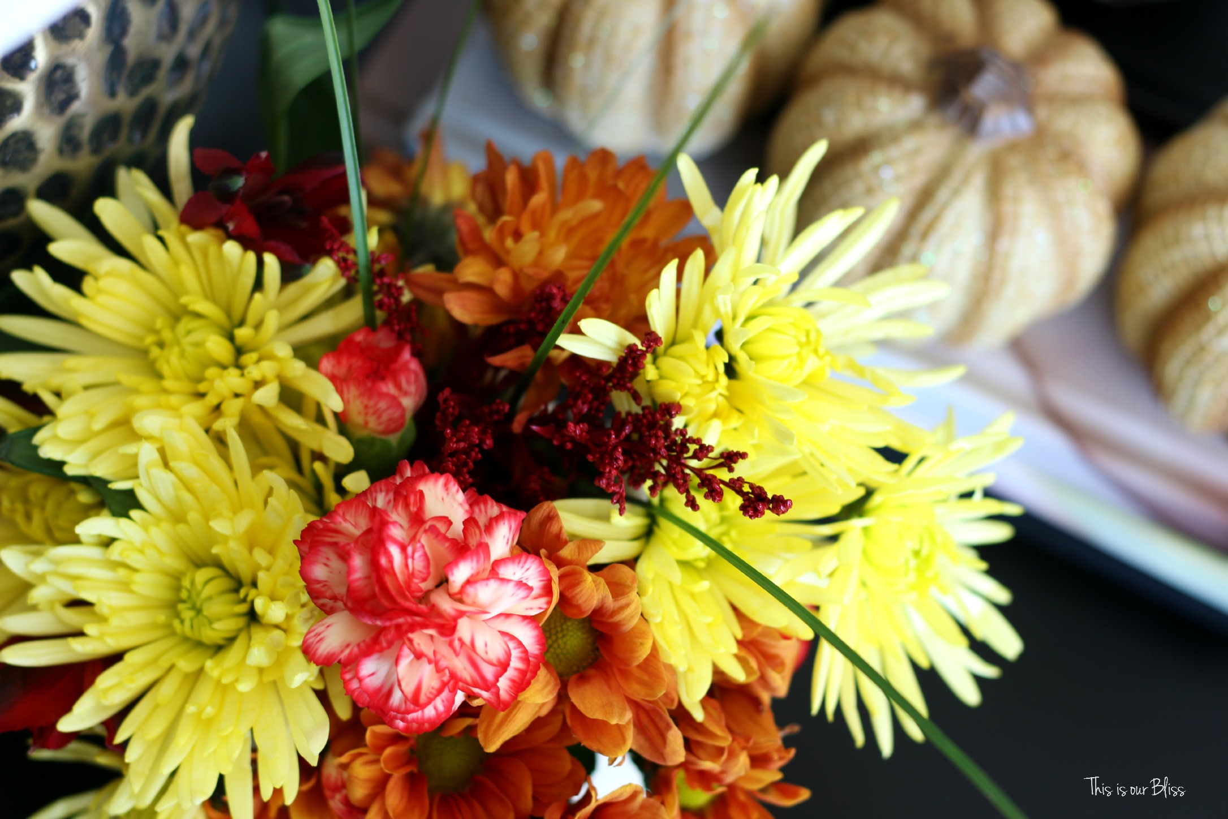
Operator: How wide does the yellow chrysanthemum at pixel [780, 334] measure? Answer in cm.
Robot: 9.1 cm
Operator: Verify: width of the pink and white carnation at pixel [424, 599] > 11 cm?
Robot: no
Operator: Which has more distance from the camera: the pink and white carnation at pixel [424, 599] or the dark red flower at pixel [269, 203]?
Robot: the dark red flower
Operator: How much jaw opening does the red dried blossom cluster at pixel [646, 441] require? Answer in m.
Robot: 0.041 m
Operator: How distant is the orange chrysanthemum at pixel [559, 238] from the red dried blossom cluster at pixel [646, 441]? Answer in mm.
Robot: 68 mm
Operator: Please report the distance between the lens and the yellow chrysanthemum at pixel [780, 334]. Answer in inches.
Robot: 11.2 in
